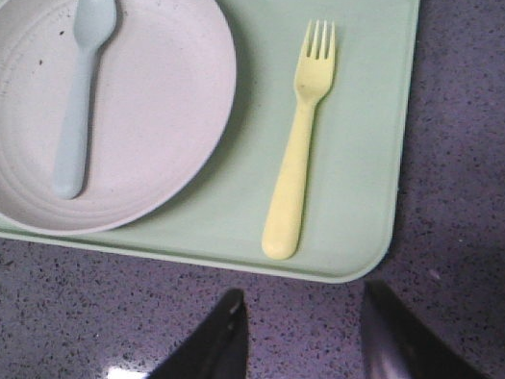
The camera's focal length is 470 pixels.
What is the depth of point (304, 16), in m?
0.33
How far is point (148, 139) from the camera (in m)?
0.32
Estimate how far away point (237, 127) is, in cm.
31.7
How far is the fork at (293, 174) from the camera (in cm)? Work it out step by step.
True size: about 16.6 cm
Endpoints: (277, 259), (325, 21)
Apparent size = sqrt((325 - 277)^2 + (259 - 21)^2) = 243 px
Depth = focal length * true size / apparent size = 470 * 16.6 / 243 = 32.1 cm
